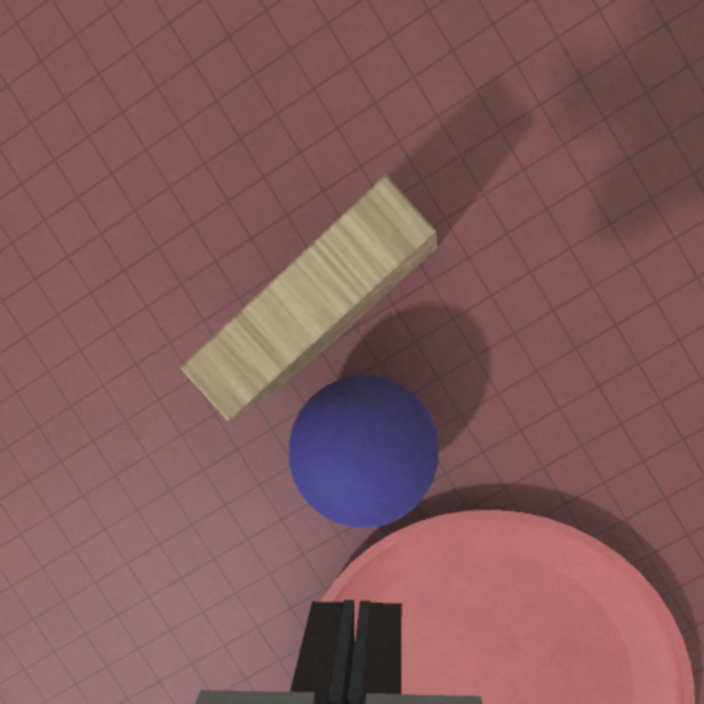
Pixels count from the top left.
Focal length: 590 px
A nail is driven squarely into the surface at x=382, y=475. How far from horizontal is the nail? 68 degrees
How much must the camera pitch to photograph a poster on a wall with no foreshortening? 80 degrees
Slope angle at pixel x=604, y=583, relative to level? 18 degrees
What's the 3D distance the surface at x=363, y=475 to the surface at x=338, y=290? 2.4in
